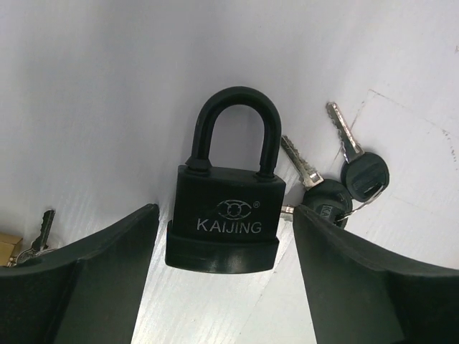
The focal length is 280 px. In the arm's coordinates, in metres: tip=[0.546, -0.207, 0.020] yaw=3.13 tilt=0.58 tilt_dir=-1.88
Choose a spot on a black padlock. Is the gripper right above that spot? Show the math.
Black padlock: at (222, 228)
Spot straight below the gripper: (224, 210)
Error right in the image ≈ -0.004 m
Error up in the image ≈ 0.001 m
Image right, in the arm's axes = (cos(yaw), sin(yaw)) = (cos(3.13), sin(3.13)) = (-1.000, 0.012)
Image up, in the arm's axes = (-sin(yaw), cos(yaw)) = (-0.012, -1.000)
Move = error right · image right + error up · image up = -0.004 · (-1.000, 0.012) + 0.001 · (-0.012, -1.000) = (0.004, -0.001) m
New position = tip + move = (0.546, -0.207) + (0.004, -0.001) = (0.550, -0.208) m
Length of the move = √(0.004² + (-0.001)²) = 0.004 m
Lined up (within 0.02 m)? 0.004 < 0.02, so yes
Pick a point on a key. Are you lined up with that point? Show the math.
Key: at (366, 170)
Spot straight below the gripper: (224, 210)
Error right in the image ≈ 0.080 m
Error up in the image ≈ 0.020 m
Image right, in the arm's axes = (cos(yaw), sin(yaw)) = (cos(3.13), sin(3.13)) = (-1.000, 0.012)
Image up, in the arm's axes = (-sin(yaw), cos(yaw)) = (-0.012, -1.000)
Move = error right · image right + error up · image up = 0.080 · (-1.000, 0.012) + 0.020 · (-0.012, -1.000) = (-0.080, -0.019) m
New position = tip + move = (0.546, -0.207) + (-0.080, -0.019) = (0.466, -0.226) m
Length of the move = √((-0.080)² + (-0.019)²) = 0.082 m
Lined up (within 0.02 m)? 0.082 ≥ 0.02, so no
